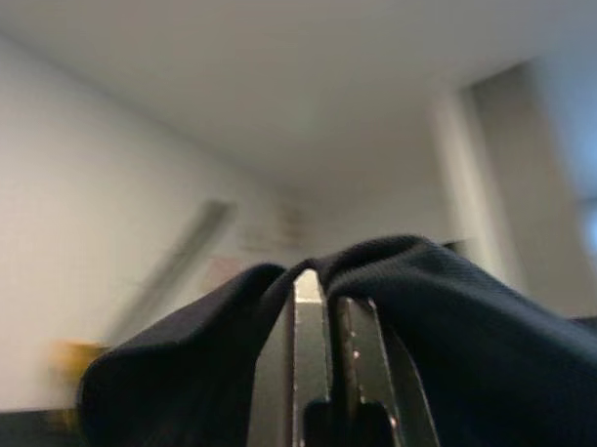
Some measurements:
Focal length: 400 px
The spot at (410, 255) is at a depth of 10 cm.
Seen from the camera, the spot at (445, 320) lies at a depth of 8 cm.
Between the spot at (335, 318) and the spot at (410, 255), the distance is 3 cm.
The spot at (372, 370) appears at a camera distance of 7 cm.
In this image, the depth of the spot at (374, 406) is roughly 6 cm.
The distance between the lens and the spot at (335, 318) is 8 cm.
The depth of the spot at (373, 445) is 6 cm.
